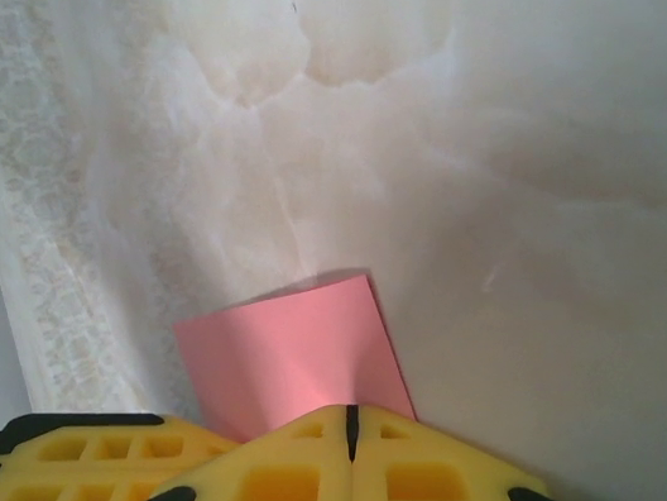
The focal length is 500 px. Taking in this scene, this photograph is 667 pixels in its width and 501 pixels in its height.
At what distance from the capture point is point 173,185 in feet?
0.44

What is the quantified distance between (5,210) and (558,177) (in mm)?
399

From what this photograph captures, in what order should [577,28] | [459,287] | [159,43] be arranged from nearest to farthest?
[577,28] < [459,287] < [159,43]

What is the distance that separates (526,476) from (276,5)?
0.08 meters

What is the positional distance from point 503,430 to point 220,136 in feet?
0.27

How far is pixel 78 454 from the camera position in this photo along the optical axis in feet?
0.43

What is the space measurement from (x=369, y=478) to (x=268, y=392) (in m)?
0.06

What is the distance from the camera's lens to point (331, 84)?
0.08 metres

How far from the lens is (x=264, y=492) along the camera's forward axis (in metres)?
0.07

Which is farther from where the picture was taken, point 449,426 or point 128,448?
point 128,448

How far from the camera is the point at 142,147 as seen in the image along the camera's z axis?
14.5 centimetres

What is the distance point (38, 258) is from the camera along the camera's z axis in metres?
0.31

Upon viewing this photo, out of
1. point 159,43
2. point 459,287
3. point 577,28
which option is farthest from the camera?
point 159,43

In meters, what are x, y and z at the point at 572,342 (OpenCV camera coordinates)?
(0.029, 0.011, 0.059)

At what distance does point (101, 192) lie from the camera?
18.4 centimetres

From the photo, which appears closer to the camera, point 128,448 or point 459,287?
point 459,287

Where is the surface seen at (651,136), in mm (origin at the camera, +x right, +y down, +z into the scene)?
(32, -11, 48)

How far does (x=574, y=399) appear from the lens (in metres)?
0.06

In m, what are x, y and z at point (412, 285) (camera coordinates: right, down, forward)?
(0.012, 0.005, 0.077)

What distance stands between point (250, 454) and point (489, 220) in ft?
0.16

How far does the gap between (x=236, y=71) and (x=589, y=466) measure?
0.295ft

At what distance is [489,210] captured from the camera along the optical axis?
64mm

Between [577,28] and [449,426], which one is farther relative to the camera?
[449,426]
